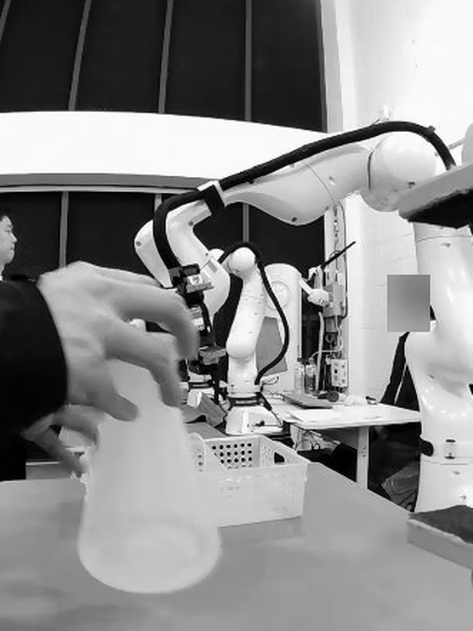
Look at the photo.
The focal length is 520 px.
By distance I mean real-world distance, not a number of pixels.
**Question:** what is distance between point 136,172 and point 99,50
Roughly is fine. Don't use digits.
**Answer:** One hundred forty-one centimetres.

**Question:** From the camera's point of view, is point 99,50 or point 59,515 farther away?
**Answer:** Point 99,50.

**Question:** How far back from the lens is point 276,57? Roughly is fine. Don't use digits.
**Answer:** Five hundred three centimetres.

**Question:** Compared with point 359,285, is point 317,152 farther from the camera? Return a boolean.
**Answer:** False

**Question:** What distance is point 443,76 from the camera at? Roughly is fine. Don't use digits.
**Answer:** Three hundred fifty-seven centimetres.

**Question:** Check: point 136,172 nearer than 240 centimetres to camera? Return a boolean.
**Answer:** False

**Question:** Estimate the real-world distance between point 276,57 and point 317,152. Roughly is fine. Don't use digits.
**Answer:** Four hundred ninety centimetres.

